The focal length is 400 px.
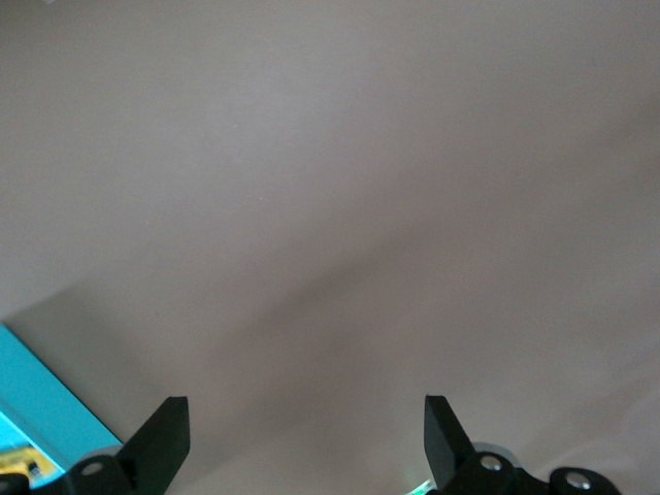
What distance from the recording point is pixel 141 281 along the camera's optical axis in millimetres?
523

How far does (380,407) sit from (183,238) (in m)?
0.38

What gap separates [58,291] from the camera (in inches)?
20.27

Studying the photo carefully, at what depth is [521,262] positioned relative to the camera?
573 millimetres

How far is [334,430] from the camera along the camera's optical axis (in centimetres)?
60.4

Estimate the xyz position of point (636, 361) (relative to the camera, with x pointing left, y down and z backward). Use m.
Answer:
(-0.485, 0.175, -0.632)

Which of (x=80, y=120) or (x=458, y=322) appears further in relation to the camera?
(x=458, y=322)

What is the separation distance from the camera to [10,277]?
0.51 metres

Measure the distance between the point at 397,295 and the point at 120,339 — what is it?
385 millimetres

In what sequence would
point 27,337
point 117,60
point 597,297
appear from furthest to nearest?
point 597,297 > point 27,337 > point 117,60

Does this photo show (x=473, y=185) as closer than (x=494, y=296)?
Yes

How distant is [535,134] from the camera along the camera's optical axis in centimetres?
53.3

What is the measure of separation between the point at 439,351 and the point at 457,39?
0.42m

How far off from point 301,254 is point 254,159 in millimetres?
137

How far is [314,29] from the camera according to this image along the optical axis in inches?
18.77

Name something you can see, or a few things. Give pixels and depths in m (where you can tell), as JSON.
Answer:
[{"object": "bin", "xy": [42, 397], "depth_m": 0.490}, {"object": "car", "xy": [27, 467]}]

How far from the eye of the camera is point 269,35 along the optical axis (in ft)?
1.55

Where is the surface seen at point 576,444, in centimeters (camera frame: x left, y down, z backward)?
(-40.5, 32.1, -65.8)
